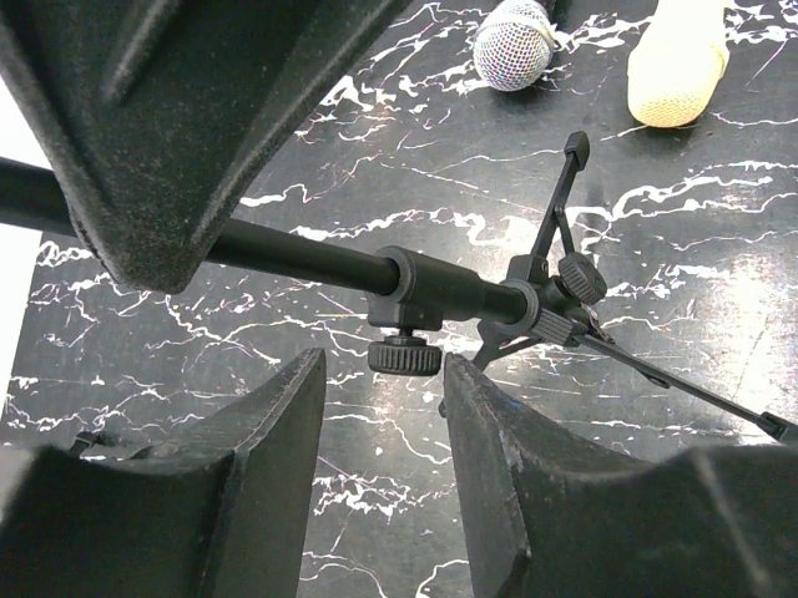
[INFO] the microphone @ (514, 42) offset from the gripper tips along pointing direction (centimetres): 23.5
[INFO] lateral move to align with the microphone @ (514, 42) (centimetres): right 7.8
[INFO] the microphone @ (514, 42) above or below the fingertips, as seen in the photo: above
